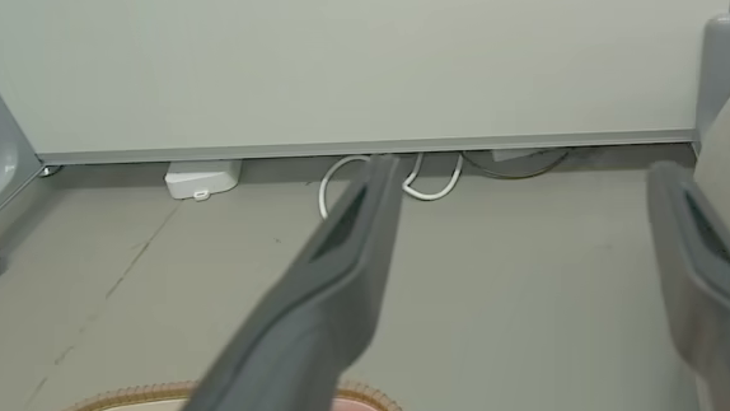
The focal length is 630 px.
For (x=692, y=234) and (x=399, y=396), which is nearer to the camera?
(x=692, y=234)

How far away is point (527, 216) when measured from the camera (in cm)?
78.2

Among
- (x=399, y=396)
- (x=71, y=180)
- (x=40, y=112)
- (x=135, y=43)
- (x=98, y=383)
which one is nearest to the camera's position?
(x=399, y=396)

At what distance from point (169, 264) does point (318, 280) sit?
2.685ft

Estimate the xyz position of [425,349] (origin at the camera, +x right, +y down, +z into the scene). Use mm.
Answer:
(64, 150, 671)

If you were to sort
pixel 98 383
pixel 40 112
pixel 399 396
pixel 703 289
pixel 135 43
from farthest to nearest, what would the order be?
pixel 40 112 → pixel 135 43 → pixel 98 383 → pixel 399 396 → pixel 703 289

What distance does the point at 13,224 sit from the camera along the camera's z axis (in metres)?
1.010

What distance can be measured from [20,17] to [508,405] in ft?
2.383

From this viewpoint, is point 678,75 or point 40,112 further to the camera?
point 40,112

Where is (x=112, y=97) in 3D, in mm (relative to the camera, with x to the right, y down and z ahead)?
(-318, -143, 893)

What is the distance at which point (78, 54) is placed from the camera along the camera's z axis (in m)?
0.857

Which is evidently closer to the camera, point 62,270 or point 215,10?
point 215,10

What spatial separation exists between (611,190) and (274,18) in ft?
1.549

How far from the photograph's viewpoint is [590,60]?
68.8 cm

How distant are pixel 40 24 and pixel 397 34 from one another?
0.434m

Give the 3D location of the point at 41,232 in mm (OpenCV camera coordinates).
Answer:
(-430, 32, 980)

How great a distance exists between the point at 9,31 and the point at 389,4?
0.477 m

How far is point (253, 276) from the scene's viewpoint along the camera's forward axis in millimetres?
815

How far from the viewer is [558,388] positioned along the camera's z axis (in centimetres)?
59.5

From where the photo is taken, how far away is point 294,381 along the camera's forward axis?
0.075m

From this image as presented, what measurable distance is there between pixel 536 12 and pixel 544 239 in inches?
10.86

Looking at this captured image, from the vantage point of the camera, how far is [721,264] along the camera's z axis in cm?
7.3

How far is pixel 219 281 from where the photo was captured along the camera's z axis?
32.45 inches
